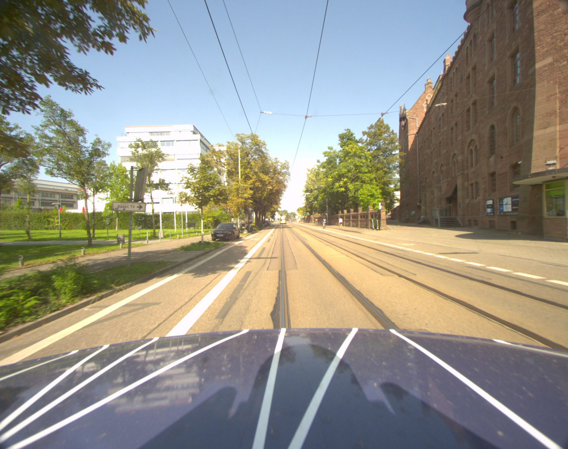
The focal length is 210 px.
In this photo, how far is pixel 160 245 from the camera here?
15310 millimetres

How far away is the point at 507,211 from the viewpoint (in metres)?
15.0

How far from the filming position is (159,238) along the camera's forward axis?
19100 mm

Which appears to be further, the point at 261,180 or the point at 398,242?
the point at 261,180

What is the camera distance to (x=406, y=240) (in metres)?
15.0

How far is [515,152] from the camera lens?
14.2 m

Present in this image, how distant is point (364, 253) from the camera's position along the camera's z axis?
394 inches

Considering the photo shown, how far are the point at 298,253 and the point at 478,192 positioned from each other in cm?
2027

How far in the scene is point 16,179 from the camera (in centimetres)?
1384

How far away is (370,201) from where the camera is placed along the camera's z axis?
2927 cm

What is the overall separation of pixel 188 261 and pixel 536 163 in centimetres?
1960

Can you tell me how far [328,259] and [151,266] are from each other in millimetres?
7038

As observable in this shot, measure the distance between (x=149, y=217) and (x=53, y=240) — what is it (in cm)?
2100

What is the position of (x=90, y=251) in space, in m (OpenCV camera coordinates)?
(-10.43, 1.44, 11.45)

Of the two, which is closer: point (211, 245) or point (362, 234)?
point (211, 245)

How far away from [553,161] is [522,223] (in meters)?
3.64

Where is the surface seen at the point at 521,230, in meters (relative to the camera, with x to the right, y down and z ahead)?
(14.45, 0.34, 12.88)

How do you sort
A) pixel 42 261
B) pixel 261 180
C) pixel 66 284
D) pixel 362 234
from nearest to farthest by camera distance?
pixel 66 284 → pixel 42 261 → pixel 362 234 → pixel 261 180

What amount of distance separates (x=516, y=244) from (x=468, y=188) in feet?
47.4

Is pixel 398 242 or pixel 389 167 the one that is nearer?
pixel 398 242

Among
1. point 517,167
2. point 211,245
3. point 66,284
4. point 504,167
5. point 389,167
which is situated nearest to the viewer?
point 66,284

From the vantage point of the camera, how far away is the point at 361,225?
95.5ft

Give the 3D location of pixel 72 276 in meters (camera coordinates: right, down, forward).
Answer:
(-4.43, 1.09, 4.45)
